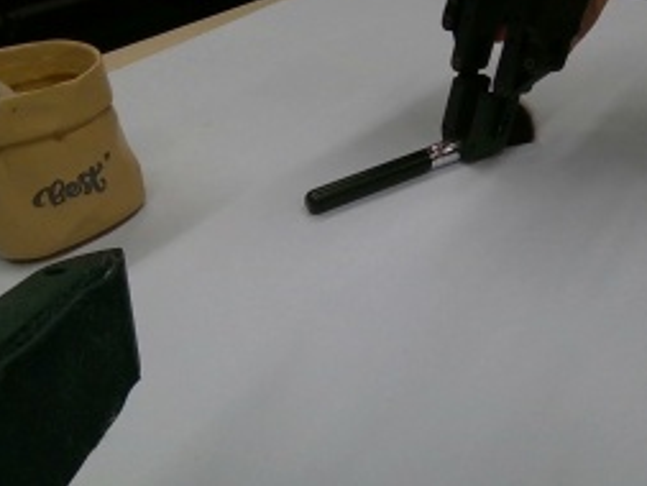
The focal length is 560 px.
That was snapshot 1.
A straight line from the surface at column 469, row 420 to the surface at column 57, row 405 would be 0.137 m long.
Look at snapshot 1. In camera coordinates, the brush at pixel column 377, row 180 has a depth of 0.285 m.
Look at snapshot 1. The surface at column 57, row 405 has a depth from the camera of 0.074 m.
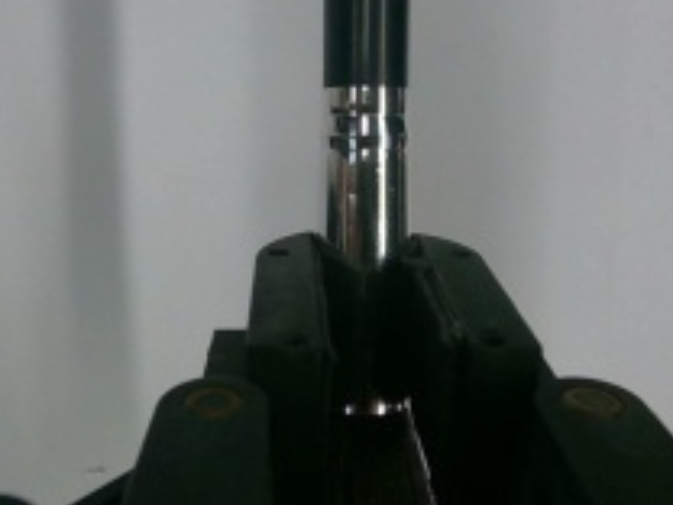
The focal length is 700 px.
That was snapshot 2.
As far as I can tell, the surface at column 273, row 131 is 0.180 m from the camera.
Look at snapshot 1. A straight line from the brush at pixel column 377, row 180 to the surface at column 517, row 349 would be 0.121 m long.
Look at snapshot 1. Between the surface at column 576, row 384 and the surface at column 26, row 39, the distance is 1.369 m.
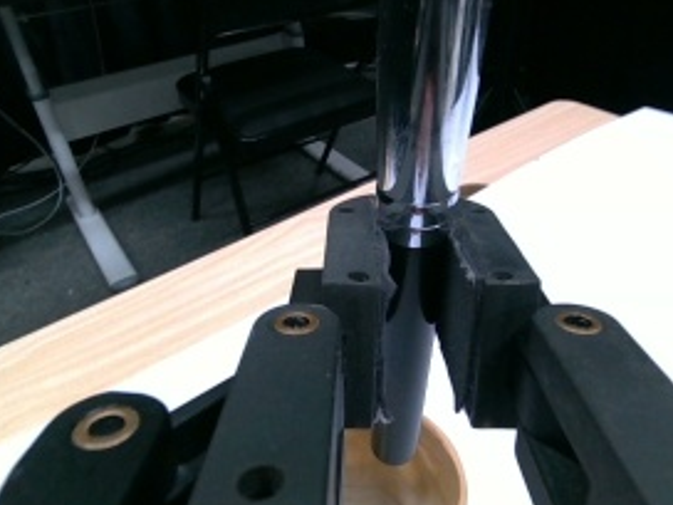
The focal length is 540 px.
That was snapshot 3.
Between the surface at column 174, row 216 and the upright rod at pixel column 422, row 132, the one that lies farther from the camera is the surface at column 174, row 216.
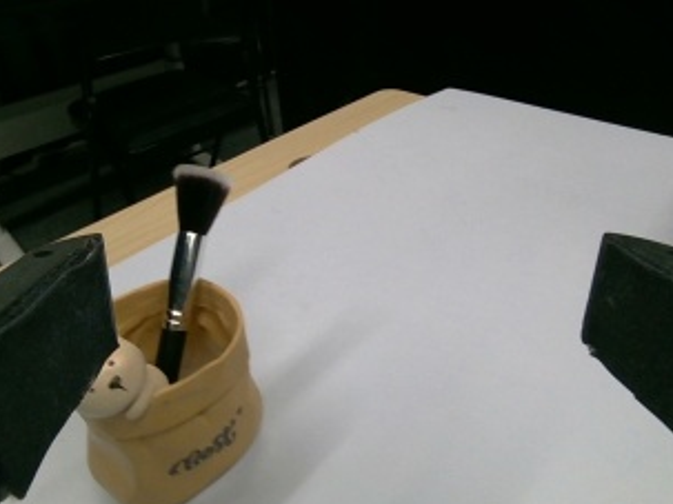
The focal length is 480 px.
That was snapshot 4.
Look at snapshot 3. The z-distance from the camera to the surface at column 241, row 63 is 1.365 m.
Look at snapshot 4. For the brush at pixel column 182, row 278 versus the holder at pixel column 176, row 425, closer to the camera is the holder.
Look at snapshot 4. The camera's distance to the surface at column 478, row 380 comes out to 0.272 m.
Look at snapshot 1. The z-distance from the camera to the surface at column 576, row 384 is 0.184 m.
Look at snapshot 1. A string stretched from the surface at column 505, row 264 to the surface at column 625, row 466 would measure 0.099 m.
